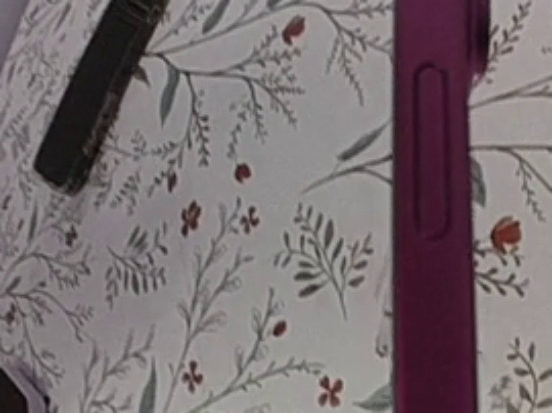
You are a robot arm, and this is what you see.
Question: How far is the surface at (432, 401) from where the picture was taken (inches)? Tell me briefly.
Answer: The surface at (432, 401) sits 2.4 inches from the camera.

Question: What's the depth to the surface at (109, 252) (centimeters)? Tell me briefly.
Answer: The camera is separated from the surface at (109, 252) by 39.5 centimeters.

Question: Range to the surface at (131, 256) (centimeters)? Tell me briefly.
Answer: In camera coordinates, the surface at (131, 256) has a depth of 37.6 centimeters.

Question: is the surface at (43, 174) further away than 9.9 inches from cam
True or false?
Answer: true

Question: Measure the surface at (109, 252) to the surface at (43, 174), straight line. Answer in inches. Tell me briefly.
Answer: The straight-line distance between the surface at (109, 252) and the surface at (43, 174) is 4.3 inches.

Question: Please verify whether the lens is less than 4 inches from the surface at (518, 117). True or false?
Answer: false

